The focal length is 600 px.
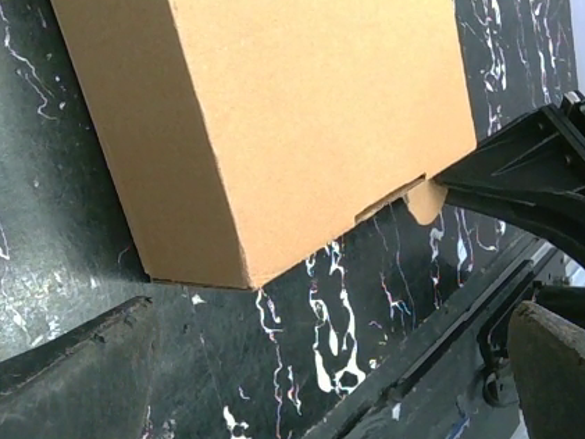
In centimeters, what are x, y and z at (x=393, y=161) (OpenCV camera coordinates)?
(4.6, -2.6, 26.8)

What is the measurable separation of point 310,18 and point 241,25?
0.118ft

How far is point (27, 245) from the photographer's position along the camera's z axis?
8.20 inches

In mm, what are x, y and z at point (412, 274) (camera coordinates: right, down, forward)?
(80, 37, 395)

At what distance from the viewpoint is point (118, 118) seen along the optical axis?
0.708ft

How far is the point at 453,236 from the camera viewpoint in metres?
0.440

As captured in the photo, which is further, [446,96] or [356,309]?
[356,309]

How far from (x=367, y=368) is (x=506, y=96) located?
29.3 centimetres

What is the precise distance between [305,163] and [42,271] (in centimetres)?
9.9

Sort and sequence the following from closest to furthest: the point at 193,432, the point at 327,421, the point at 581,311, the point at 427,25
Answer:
the point at 193,432 < the point at 427,25 < the point at 327,421 < the point at 581,311

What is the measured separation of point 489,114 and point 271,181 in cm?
33.6

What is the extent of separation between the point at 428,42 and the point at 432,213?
13.3cm

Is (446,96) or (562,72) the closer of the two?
(446,96)

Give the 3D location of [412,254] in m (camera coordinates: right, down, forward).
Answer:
(0.080, 0.024, 0.395)

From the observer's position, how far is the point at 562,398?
10.8 cm

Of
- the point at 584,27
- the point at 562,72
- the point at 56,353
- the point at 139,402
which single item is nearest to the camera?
the point at 56,353

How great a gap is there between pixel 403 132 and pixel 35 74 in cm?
15.2

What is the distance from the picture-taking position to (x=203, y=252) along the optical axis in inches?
8.52

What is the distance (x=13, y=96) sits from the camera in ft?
0.678

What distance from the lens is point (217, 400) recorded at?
26.8 centimetres

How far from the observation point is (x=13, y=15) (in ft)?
0.679

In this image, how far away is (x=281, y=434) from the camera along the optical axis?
29.8 centimetres

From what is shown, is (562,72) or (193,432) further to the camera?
(562,72)
